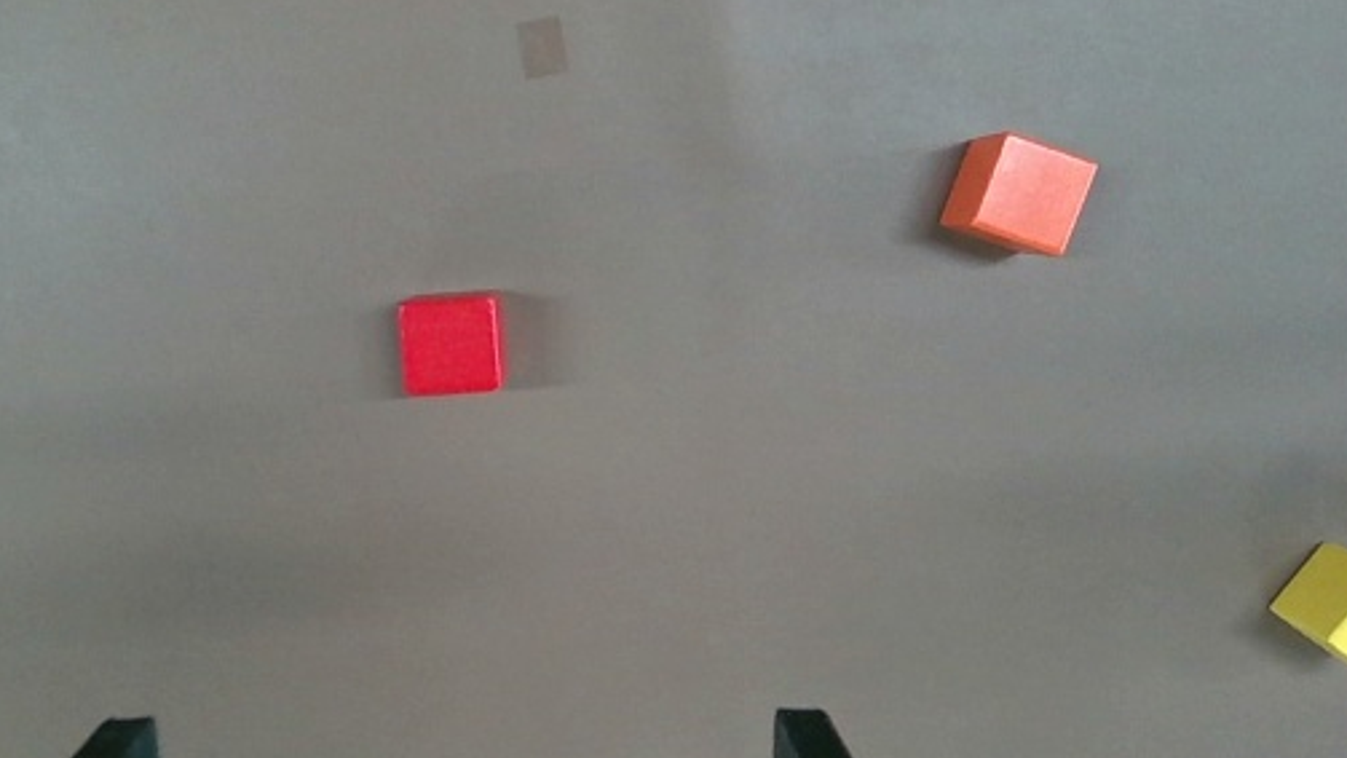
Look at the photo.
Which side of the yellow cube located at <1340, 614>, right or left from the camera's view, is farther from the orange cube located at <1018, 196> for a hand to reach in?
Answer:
right
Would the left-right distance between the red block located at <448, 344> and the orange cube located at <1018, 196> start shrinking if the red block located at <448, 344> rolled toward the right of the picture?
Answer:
yes
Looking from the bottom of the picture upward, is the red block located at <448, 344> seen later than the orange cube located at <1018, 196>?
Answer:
no
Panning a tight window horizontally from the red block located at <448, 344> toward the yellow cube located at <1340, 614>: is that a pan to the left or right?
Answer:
right
